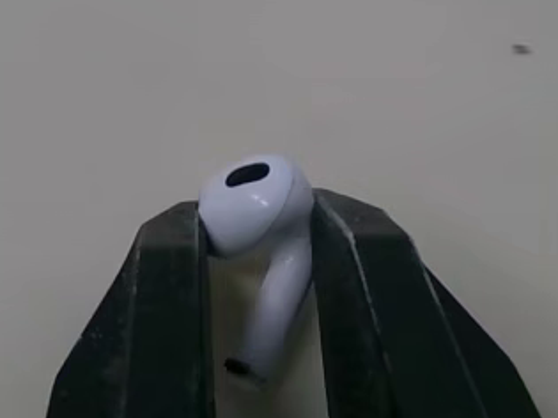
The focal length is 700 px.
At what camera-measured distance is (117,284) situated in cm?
7.5

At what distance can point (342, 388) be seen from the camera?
0.253 feet

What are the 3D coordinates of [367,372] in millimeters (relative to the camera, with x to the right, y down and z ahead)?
(8, 16, 70)

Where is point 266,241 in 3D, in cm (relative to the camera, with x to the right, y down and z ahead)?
(-0.2, 0.4, 9.3)

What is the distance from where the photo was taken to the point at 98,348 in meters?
0.069

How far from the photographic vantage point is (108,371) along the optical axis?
0.067 m

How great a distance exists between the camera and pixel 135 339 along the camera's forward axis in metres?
0.067

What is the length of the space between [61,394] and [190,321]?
14mm

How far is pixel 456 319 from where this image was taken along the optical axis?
0.073m

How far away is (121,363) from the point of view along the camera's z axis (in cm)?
6.7

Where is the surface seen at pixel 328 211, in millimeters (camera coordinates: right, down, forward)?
(6, 0, 90)

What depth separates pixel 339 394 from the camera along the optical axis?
0.258 feet

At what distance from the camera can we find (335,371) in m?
0.080
